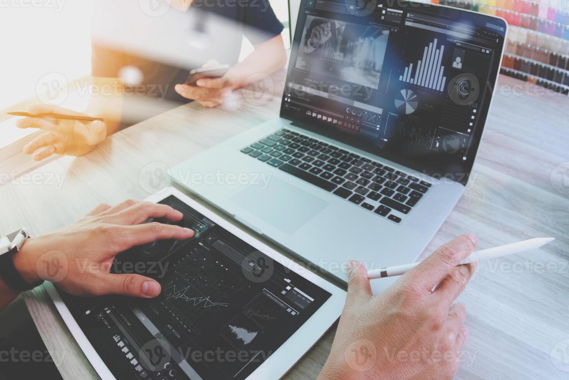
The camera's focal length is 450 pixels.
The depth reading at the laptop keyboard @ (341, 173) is fifty-eight centimetres.
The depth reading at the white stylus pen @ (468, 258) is forty-one centimetres.
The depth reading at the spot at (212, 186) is fifty-seven centimetres.
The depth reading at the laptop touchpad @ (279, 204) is fifty-four centimetres.
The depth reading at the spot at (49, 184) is sixty-one centimetres.
